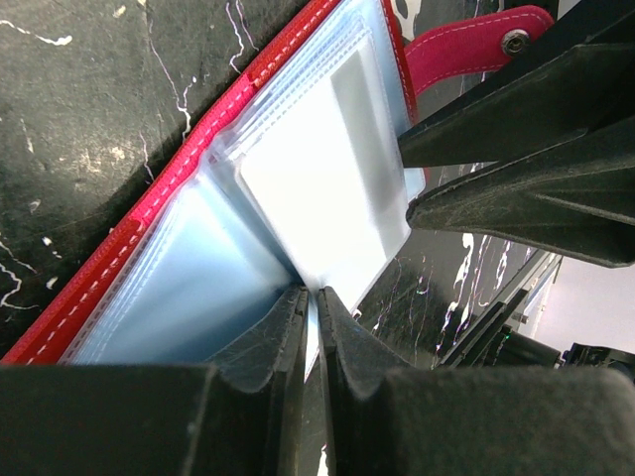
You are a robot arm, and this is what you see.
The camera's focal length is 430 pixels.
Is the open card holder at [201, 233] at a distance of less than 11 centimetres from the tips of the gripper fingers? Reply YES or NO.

YES.

